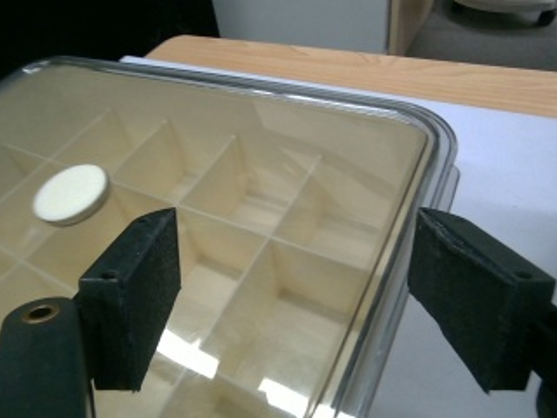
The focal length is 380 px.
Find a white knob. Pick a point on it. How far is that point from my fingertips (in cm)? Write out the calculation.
Where the fingertips would meet: at (293, 237), depth ≈ 11.2 cm
White knob: at (72, 194), depth ≈ 17.2 cm
Forward = object depth − fingertip depth = 17.2 − 11.2 = 6.0 cm
Right of the fingertips ≈ -9.6 cm
Down from the fingertips ≈ -1.5 cm
Straight-line distance = √(forward² + right² + down²) = √(6.0² + (-9.6)² + (-1.5)²) = 11.4 cm
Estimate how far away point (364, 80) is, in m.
0.37
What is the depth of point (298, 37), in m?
1.46
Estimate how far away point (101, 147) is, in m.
0.28
